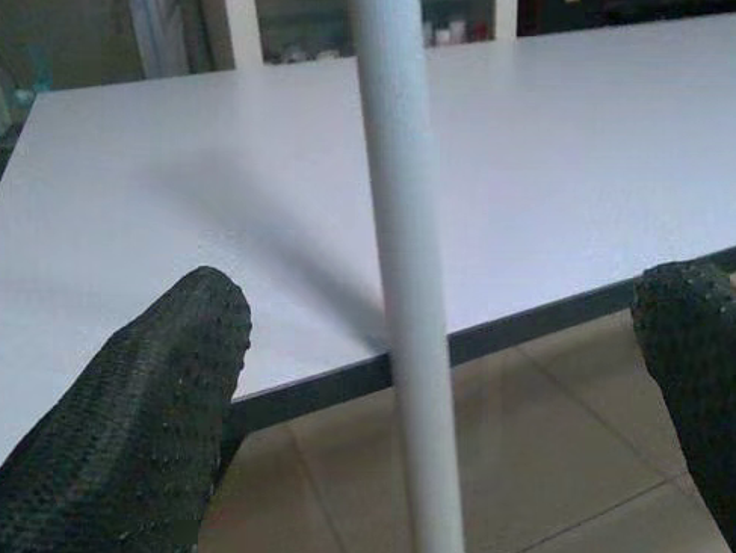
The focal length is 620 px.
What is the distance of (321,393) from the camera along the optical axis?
0.242m

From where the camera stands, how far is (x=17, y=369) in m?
0.252

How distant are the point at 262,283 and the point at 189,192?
0.143 meters

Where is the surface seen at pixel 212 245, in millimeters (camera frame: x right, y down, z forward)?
(-84, -17, 335)

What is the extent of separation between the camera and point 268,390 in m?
0.233

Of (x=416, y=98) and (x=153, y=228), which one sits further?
(x=153, y=228)

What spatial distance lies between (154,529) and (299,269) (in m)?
0.239

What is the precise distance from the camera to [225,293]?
3.74 inches

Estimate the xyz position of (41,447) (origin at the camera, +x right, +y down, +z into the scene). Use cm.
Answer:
(-3.2, 1.7, 6.2)

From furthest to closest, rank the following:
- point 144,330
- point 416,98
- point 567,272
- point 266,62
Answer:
point 266,62, point 567,272, point 416,98, point 144,330

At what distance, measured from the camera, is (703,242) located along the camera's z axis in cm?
30.6

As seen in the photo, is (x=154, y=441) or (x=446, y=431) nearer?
(x=154, y=441)

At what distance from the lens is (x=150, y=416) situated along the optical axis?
0.226 ft

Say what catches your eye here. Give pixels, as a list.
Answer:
- handle [401,237]

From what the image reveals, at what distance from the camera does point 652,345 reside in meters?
0.095

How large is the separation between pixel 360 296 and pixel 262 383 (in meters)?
0.068

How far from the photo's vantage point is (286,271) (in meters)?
0.304
